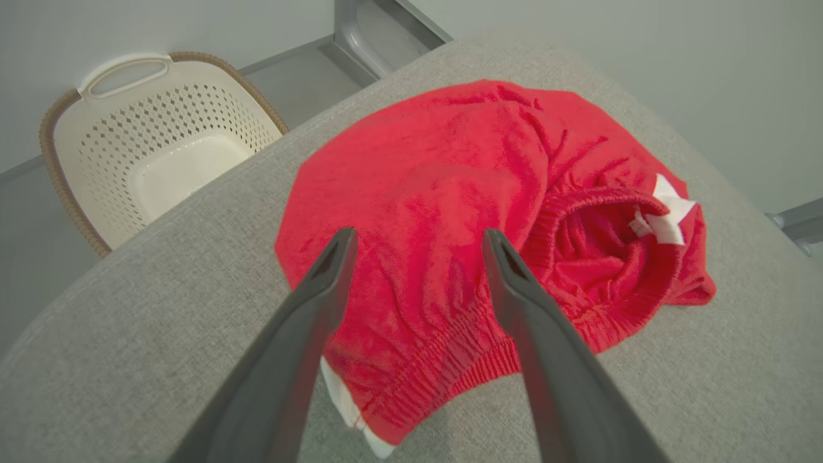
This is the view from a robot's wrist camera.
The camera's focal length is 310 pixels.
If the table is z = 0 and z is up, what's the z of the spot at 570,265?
2.8 cm
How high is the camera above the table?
15.6 cm
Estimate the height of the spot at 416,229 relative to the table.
4.8 cm
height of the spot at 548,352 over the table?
9.2 cm
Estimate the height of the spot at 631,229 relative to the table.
3.0 cm
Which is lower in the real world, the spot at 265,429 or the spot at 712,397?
The spot at 712,397
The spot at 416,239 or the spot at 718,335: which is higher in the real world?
The spot at 416,239
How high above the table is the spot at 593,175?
4.8 cm
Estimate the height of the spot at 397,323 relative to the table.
4.3 cm
